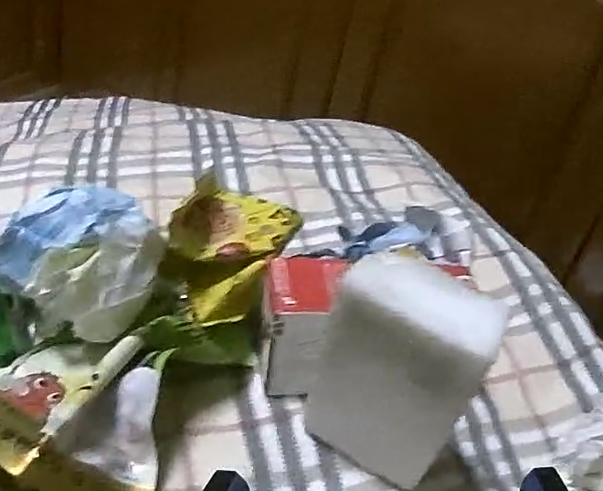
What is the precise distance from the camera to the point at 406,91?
31.72 inches

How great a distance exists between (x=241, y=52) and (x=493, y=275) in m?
0.812

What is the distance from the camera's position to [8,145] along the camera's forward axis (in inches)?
13.19

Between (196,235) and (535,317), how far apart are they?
0.175 meters

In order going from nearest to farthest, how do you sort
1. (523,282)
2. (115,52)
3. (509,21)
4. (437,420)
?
(437,420), (523,282), (509,21), (115,52)

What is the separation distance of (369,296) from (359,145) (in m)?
0.262

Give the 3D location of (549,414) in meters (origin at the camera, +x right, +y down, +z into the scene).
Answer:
(0.112, 0.075, 0.231)

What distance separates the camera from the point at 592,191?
0.672 meters

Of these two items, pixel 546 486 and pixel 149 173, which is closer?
pixel 546 486

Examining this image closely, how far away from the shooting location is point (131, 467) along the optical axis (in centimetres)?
17.5

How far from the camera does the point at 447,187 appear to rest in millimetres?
367

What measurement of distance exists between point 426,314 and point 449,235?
102 mm

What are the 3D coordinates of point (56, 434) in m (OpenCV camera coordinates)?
(-0.077, 0.055, 0.156)

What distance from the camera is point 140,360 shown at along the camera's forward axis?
19.6 centimetres

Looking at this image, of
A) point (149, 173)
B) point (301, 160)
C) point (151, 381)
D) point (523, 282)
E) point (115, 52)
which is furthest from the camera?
point (115, 52)

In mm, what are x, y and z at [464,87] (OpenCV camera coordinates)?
(217, -224, 740)

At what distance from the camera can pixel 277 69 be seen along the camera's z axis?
0.947 metres

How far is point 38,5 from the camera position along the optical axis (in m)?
1.246

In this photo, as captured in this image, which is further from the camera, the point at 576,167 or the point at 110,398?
the point at 576,167

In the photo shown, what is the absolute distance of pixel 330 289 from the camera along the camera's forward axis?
20.9cm

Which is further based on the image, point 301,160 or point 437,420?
point 301,160

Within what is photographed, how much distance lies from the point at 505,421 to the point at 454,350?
103mm

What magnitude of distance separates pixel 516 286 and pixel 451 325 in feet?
0.515
